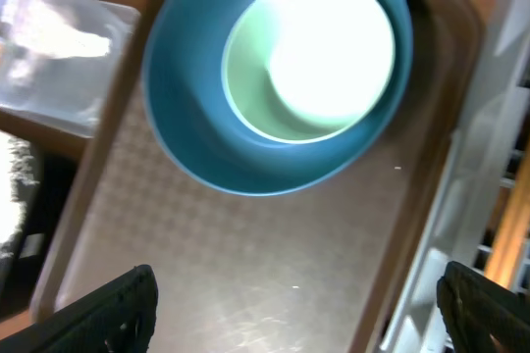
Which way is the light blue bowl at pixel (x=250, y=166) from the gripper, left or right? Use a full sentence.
To line up with the light blue bowl, the gripper must shift left.
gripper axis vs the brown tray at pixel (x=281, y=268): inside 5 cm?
no
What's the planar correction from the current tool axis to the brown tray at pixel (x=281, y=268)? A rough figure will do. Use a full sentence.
To line the gripper up with the brown tray at pixel (x=281, y=268) in its own frame, it should move 1 cm left and 10 cm down.
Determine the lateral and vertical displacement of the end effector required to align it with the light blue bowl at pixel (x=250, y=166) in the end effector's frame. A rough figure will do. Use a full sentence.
The alignment correction needed for the light blue bowl at pixel (x=250, y=166) in the gripper's frame is 4 cm left and 3 cm down.
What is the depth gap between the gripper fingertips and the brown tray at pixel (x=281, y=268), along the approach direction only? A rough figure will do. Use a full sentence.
Ignoring sideways offset, the brown tray at pixel (x=281, y=268) is ahead of the fingertips along the tool axis by 13 cm.
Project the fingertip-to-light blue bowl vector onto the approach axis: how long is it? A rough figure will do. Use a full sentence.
The along-axis distance from the fingertips to the light blue bowl works out to 17 cm.
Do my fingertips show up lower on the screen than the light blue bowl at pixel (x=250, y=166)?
Yes.
